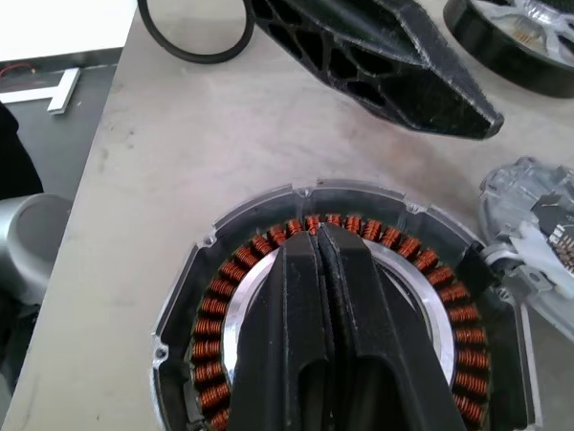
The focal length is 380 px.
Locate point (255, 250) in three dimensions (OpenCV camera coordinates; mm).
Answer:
(-9, 10, 111)

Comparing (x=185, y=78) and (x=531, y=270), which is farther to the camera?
(x=185, y=78)

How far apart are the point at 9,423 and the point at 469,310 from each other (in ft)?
0.398

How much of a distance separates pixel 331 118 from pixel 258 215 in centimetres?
7.0

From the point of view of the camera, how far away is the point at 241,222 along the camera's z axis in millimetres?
110

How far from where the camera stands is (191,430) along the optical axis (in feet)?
0.274

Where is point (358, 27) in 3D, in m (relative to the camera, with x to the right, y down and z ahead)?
(0.015, -0.040, 0.079)

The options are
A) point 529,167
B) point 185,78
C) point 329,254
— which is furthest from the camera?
point 185,78

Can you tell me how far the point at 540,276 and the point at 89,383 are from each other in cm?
12.2

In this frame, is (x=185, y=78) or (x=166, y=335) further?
(x=185, y=78)

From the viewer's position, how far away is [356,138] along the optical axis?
155mm

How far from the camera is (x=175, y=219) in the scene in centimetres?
13.4

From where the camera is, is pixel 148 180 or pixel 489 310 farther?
pixel 148 180

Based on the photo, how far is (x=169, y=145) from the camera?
15.6 cm

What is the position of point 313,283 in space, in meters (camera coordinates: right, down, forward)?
(0.005, 0.012, 0.066)

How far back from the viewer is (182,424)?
3.28 inches

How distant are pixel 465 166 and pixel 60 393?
0.152 meters

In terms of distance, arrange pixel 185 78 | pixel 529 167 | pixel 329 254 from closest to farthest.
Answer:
pixel 329 254, pixel 529 167, pixel 185 78

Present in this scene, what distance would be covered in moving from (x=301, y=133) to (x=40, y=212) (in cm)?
24.7

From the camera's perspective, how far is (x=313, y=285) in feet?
0.214

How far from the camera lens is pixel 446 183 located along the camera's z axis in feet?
0.462

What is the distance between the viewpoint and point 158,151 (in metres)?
0.154
